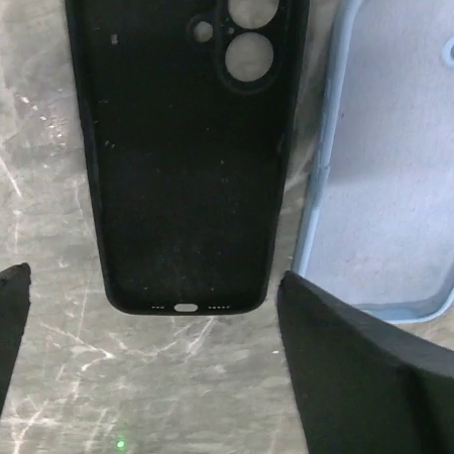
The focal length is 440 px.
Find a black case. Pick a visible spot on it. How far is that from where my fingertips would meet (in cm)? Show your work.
Where the fingertips would meet: at (153, 276), depth ~ 14.9 cm
Black case: at (189, 127), depth ~ 16.6 cm
Ahead = object depth - fingertip depth = 16.6 - 14.9 = 1.7 cm
Right of the fingertips ~ 1.3 cm
Down from the fingertips ~ -5.5 cm
Distance = sqrt(ahead**2 + right**2 + down**2) = sqrt(1.7**2 + 1.3**2 + (-5.5)**2) = 5.9 cm
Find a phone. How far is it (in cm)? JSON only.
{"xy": [447, 76], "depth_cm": 15.2}
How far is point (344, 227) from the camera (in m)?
0.191
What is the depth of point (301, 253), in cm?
20.0
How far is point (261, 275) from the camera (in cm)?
20.8
